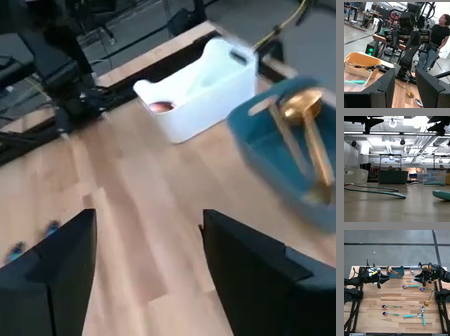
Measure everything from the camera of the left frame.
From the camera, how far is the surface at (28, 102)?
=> about 2.78 m
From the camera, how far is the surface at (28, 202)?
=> about 0.57 m
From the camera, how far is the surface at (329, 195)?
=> about 0.39 m
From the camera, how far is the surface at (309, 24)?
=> about 2.18 m
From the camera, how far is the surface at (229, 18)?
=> about 2.60 m
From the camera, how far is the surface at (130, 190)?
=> about 0.52 m
